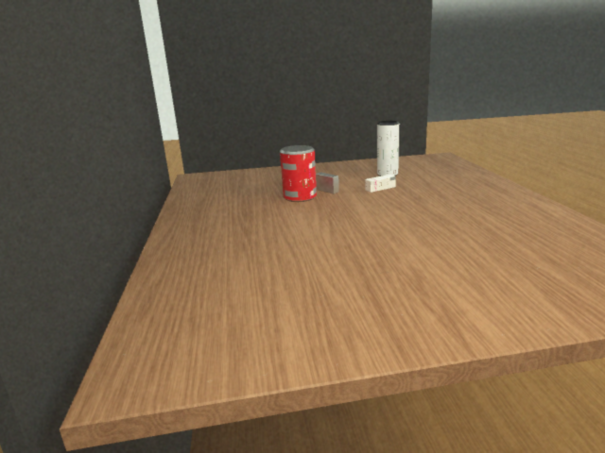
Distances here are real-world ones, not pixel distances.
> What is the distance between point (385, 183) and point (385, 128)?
About 0.147 m.
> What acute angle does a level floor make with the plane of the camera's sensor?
About 69 deg.
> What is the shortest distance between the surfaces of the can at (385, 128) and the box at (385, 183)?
About 0.064 m.
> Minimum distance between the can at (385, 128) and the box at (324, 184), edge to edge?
About 0.158 m.
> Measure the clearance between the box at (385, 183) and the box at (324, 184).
About 0.061 m.
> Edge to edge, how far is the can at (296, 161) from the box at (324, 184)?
About 0.026 m.
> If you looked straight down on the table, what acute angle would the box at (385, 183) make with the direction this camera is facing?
About 64 deg.
